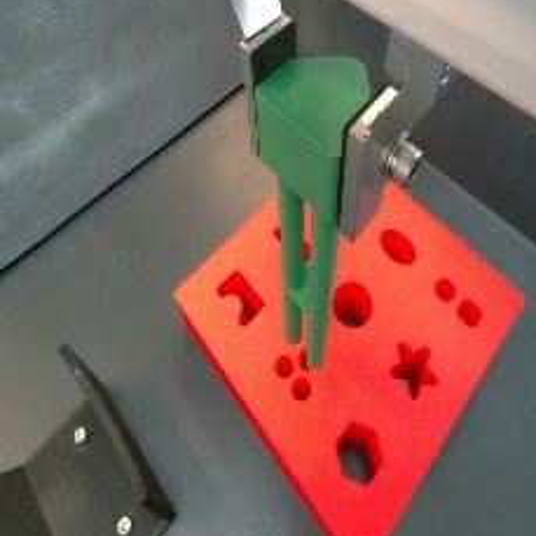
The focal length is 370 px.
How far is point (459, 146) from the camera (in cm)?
42.2
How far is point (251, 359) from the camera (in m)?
0.304
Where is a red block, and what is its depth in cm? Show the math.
Pixel: (420, 319)
Endpoints: (262, 434), (458, 239)
Apparent span = √((458 − 262)² + (434 − 239)²) = 276 px
Real span ≈ 22.7 cm
Depth = focal length × real span ÷ apparent span = 370 × 22.7 ÷ 276 = 30.4 cm
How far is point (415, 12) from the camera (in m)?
0.076
